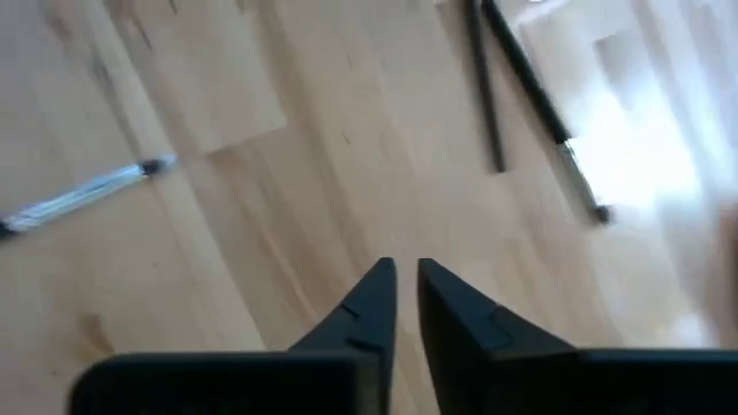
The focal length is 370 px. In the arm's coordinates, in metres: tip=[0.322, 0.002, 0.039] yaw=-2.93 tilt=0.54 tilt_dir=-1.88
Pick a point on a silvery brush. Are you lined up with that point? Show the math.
Silvery brush: pixel (84, 197)
Going straight down, the gripper lands at: (365, 264)
Offset right in the image ≈ -0.102 m
Offset up in the image ≈ 0.024 m
Image right, in the arm's axes = (cos(yaw), sin(yaw)) = (cos(-2.93), sin(-2.93)) = (-0.978, -0.210)
Image up, in the arm's axes = (-sin(yaw), cos(yaw)) = (0.210, -0.978)
Move = offset right × image right + offset up × image up = -0.102 × (-0.978, -0.210) + 0.024 × (0.210, -0.978) = (0.105, -0.002) m
Target = tip + move = (0.322, 0.002) + (0.105, -0.002) = (0.427, 0.000) m
Distance to move = √(0.105² + (-0.002)²) = 0.105 m
Lined up (within 0.02 m)? 0.105 ≥ 0.02, so no
